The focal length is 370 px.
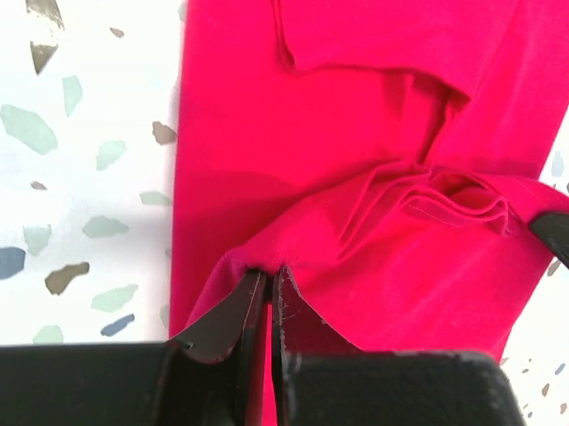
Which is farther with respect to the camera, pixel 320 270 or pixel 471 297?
pixel 471 297

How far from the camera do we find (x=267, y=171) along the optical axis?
17.2 cm

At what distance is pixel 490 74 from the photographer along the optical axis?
20.0 cm

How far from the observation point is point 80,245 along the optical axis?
15.7 centimetres

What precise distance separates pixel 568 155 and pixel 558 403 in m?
0.293

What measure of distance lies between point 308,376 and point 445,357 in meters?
0.013

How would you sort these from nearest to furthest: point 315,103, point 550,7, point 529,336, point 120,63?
point 120,63, point 315,103, point 550,7, point 529,336

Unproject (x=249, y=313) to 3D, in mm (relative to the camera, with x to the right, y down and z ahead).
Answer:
(-9, 26, 94)

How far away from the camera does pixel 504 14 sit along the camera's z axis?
7.29 inches

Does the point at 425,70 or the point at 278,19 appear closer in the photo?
the point at 278,19

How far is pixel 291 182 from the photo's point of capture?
0.581ft

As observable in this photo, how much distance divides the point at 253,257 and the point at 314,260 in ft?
0.111

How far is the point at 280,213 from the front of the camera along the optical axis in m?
0.180

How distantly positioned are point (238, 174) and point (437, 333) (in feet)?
0.538

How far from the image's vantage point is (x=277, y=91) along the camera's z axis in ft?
0.533

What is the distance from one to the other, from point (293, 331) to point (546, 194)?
188 millimetres

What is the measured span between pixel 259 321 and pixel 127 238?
0.326 feet

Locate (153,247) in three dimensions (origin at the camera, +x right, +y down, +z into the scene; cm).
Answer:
(-6.0, 1.6, 16.9)

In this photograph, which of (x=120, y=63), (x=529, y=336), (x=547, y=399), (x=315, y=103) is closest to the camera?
(x=120, y=63)

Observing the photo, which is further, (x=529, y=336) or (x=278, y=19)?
(x=529, y=336)

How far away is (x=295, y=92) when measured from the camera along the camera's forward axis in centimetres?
16.5

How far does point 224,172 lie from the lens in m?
0.165

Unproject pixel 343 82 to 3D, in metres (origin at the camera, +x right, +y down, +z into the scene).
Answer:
(0.028, -0.062, 0.172)
